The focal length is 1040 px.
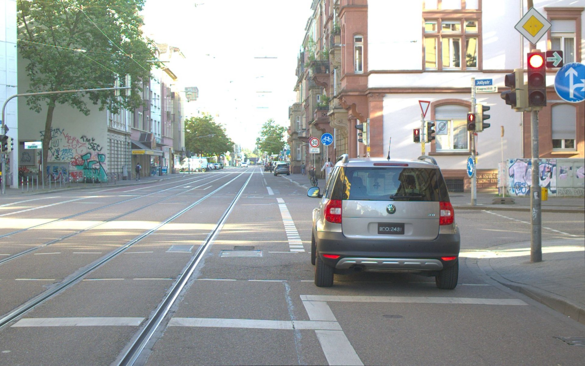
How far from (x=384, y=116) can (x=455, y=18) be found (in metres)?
5.63

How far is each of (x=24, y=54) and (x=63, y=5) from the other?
675 centimetres

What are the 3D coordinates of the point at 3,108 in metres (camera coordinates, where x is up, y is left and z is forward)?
(4.49, 18.29, 66.56)

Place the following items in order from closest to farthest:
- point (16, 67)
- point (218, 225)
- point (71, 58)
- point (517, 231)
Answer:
point (517, 231), point (218, 225), point (16, 67), point (71, 58)

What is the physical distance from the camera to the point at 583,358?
8870 mm

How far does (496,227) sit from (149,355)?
1657 cm

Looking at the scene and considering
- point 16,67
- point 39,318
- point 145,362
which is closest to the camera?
point 145,362

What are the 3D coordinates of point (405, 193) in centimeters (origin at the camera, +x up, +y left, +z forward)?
(-17, -137, 1246)

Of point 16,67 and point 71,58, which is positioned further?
point 71,58

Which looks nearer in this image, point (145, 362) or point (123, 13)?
point (145, 362)

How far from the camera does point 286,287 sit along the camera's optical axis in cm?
1340

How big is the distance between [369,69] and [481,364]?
4237cm

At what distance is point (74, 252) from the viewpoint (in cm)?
1845

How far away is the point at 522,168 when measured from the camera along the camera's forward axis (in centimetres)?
4420

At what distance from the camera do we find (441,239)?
40.7 feet

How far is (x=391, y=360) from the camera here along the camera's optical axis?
846 centimetres

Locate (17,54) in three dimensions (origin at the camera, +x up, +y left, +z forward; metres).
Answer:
(8.06, 17.76, 67.84)

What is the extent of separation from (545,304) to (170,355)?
534 centimetres

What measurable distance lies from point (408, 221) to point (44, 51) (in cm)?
6527

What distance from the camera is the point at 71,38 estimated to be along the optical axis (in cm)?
7290

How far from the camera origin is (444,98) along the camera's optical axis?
48446 mm

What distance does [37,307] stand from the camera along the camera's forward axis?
11.5m

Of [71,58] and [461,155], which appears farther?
[71,58]
